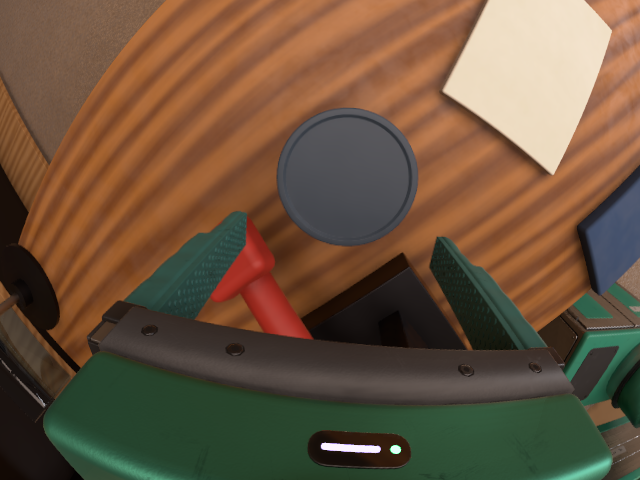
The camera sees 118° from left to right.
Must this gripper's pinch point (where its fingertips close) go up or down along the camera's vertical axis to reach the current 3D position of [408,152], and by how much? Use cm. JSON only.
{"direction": "up", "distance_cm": 6.3}

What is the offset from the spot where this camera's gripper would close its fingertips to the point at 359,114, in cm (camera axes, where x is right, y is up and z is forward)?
(1.3, 8.7, -0.5)

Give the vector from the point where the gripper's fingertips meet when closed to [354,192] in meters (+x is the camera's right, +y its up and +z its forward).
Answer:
(0.011, 0.035, 0.018)

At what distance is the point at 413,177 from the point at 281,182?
9.7cm

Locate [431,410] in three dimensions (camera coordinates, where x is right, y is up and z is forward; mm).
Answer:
(24, -36, 57)

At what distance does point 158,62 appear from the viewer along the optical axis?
0.29 metres

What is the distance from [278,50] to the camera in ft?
0.95

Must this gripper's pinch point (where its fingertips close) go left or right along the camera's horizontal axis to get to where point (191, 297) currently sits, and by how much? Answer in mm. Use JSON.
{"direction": "left", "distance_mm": 69}

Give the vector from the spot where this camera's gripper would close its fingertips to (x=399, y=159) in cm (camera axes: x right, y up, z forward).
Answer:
(4.3, 5.8, 0.7)

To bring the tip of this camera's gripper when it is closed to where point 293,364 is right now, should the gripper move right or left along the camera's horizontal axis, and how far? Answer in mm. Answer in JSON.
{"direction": "left", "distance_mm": 20}

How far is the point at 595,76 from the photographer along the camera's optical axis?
248 millimetres

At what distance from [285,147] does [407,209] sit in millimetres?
100

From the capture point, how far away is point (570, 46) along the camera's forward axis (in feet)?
0.79

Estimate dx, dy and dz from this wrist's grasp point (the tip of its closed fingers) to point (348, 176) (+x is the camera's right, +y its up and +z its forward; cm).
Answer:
(0.7, 4.6, 1.4)

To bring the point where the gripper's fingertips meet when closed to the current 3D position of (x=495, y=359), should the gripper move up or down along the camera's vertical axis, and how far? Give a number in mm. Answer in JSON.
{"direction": "down", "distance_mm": 33}

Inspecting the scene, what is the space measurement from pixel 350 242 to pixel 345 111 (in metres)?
0.10

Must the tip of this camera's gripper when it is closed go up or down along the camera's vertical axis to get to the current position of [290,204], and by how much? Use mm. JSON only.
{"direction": "up", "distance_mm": 27}

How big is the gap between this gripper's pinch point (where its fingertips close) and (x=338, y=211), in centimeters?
3.2

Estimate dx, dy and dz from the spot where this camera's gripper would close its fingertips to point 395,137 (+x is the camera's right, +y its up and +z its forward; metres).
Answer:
(0.039, 0.073, 0.000)

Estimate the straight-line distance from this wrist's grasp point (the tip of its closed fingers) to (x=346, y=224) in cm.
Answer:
3.0
